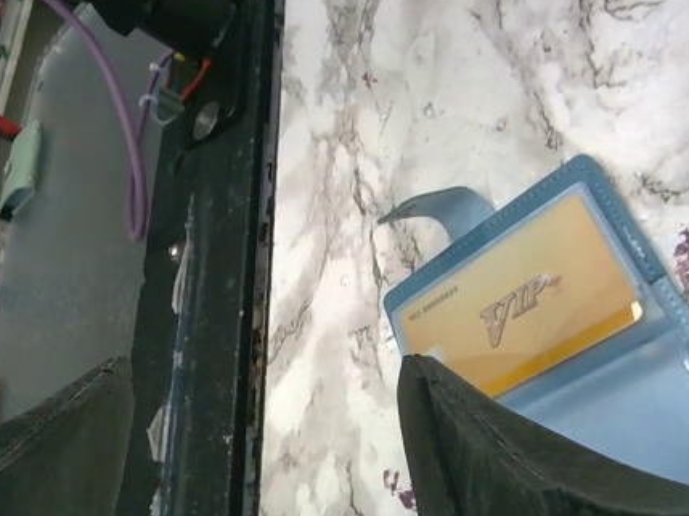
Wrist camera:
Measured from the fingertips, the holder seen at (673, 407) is 12 centimetres away.
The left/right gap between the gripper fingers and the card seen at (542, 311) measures 9 centimetres to the right.
